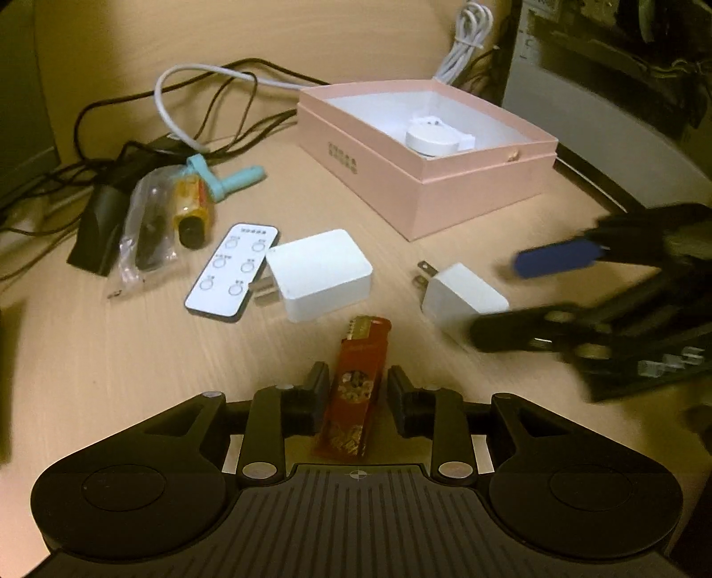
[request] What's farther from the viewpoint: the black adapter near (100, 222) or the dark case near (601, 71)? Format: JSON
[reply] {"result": "dark case"}
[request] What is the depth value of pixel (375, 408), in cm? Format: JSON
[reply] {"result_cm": 15.2}
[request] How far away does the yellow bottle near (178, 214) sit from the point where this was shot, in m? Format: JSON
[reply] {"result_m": 0.219}
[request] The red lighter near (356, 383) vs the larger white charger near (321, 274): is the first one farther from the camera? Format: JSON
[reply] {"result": false}
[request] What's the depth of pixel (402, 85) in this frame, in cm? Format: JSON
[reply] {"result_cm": 34.7}
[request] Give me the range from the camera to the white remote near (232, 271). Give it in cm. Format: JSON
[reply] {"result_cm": 20.9}
